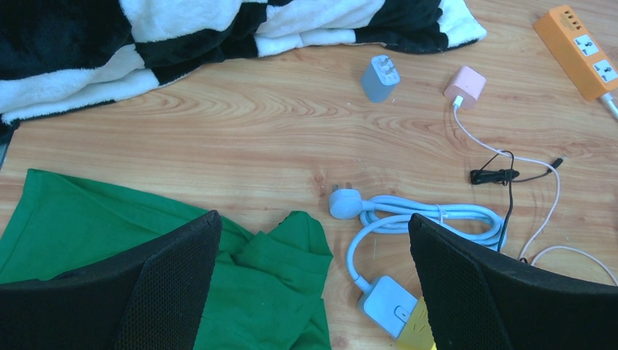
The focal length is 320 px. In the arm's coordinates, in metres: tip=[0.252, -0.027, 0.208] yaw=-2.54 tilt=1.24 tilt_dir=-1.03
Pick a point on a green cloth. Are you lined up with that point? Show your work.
Green cloth: at (82, 219)
Going straight down, the gripper lands at: (283, 256)
Gap right in the image ~ -0.192 m
Gap up in the image ~ 0.029 m
Image right, in the arm's axes = (cos(yaw), sin(yaw)) = (cos(-2.54), sin(-2.54)) = (-0.824, -0.566)
Image up, in the arm's axes = (-sin(yaw), cos(yaw)) = (0.566, -0.824)
Move = gap right * image right + gap up * image up = -0.192 * (-0.824, -0.566) + 0.029 * (0.566, -0.824) = (0.175, 0.085) m
Target = tip + move = (0.252, -0.027) + (0.175, 0.085) = (0.427, 0.058) m
Distance to move = sqrt(0.175**2 + 0.085**2) = 0.195 m
Lined up (within 0.02 m)? 0.195 >= 0.02, so no
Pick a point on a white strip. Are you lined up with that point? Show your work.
White strip: at (138, 82)
Going straight down, the gripper lands at: (283, 256)
Gap right in the image ~ -0.171 m
Gap up in the image ~ 0.183 m
Image right, in the arm's axes = (cos(yaw), sin(yaw)) = (cos(-2.54), sin(-2.54)) = (-0.824, -0.566)
Image up, in the arm's axes = (-sin(yaw), cos(yaw)) = (0.566, -0.824)
Move = gap right * image right + gap up * image up = -0.171 * (-0.824, -0.566) + 0.183 * (0.566, -0.824) = (0.244, -0.054) m
Target = tip + move = (0.252, -0.027) + (0.244, -0.054) = (0.496, -0.081) m
Distance to move = sqrt(0.244**2 + (-0.054)**2) = 0.250 m
Lined up (within 0.02 m)? 0.250 >= 0.02, so no
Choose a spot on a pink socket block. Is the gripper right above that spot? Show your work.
Pink socket block: at (466, 85)
Going straight down, the gripper lands at: (283, 256)
Gap right in the image ~ 0.234 m
Gap up in the image ~ 0.233 m
Image right, in the arm's axes = (cos(yaw), sin(yaw)) = (cos(-2.54), sin(-2.54)) = (-0.824, -0.566)
Image up, in the arm's axes = (-sin(yaw), cos(yaw)) = (0.566, -0.824)
Move = gap right * image right + gap up * image up = 0.234 * (-0.824, -0.566) + 0.233 * (0.566, -0.824) = (-0.061, -0.324) m
Target = tip + move = (0.252, -0.027) + (-0.061, -0.324) = (0.191, -0.351) m
Distance to move = sqrt((-0.061)**2 + (-0.324)**2) = 0.330 m
Lined up (within 0.02 m)? 0.330 >= 0.02, so no
